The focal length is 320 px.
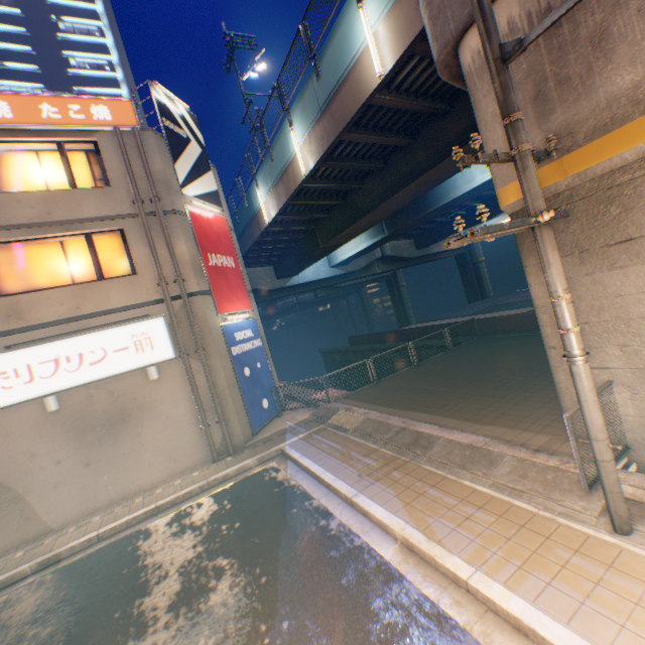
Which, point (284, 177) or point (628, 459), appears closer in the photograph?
point (628, 459)

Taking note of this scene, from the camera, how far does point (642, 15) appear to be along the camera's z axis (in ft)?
13.1

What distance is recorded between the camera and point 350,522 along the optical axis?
6.18 m

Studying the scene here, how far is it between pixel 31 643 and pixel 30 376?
6.26 meters

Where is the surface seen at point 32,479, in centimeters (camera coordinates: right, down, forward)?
(-811, 439, 903)

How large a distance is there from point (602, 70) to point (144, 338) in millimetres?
11980

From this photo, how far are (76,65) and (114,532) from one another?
1882 inches

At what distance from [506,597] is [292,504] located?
4688mm

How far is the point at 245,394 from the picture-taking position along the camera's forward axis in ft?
40.6

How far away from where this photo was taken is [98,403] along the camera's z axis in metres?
9.88

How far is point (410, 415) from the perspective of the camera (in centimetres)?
954

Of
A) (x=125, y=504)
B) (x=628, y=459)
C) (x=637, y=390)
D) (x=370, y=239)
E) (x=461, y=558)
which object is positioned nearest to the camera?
(x=461, y=558)

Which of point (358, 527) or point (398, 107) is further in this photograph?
point (398, 107)

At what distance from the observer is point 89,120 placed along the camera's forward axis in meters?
10.5

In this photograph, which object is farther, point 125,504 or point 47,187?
point 47,187

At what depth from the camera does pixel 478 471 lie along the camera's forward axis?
242 inches

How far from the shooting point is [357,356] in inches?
1149

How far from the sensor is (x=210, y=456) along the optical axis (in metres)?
11.1

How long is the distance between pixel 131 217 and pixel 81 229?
4.90 ft

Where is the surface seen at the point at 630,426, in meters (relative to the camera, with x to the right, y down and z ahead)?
(5.01, 1.70, 5.25)

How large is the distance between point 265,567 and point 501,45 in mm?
8454

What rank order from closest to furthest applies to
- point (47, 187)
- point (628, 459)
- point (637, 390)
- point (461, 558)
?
point (461, 558), point (637, 390), point (628, 459), point (47, 187)

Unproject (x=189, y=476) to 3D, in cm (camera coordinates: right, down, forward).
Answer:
(-422, 490, 1027)
